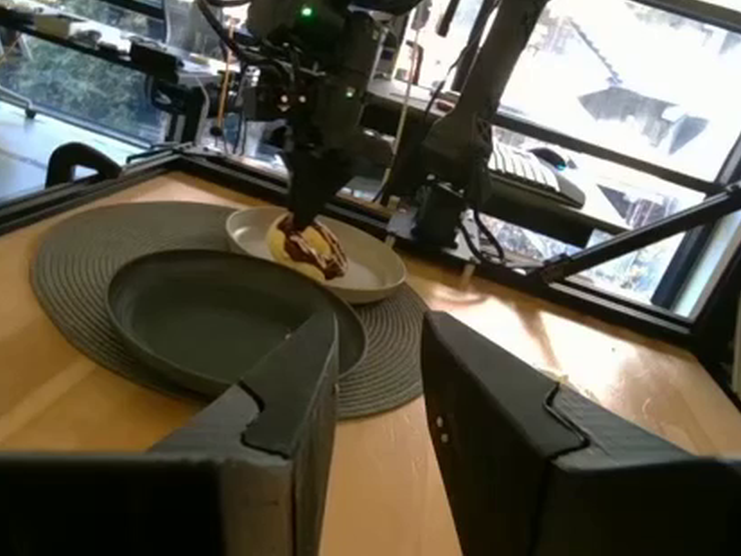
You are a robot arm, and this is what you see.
Q1. lateral offset of the dark plate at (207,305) from the gripper fingers, in inches? Round it.
A1. left 4 in

